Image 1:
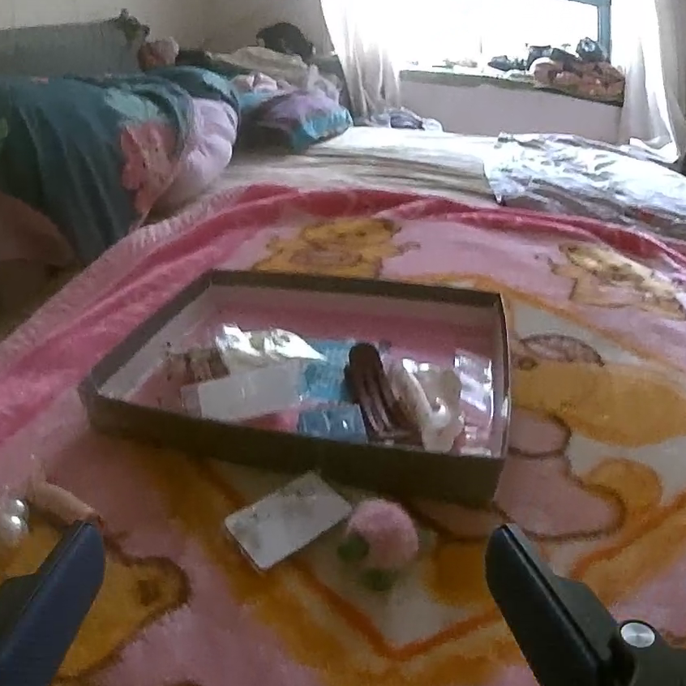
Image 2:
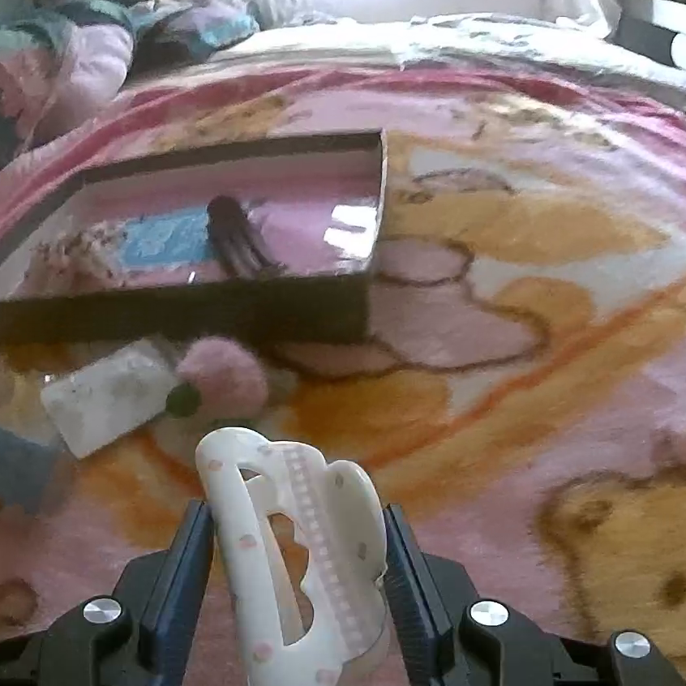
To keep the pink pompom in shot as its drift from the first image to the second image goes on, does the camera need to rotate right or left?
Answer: left
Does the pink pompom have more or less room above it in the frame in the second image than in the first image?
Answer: less
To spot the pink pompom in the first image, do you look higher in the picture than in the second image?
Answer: no
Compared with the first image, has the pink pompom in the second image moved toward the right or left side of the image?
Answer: left
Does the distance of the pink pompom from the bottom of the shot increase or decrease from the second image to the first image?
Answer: decrease
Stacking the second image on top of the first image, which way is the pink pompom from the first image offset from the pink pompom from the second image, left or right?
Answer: right
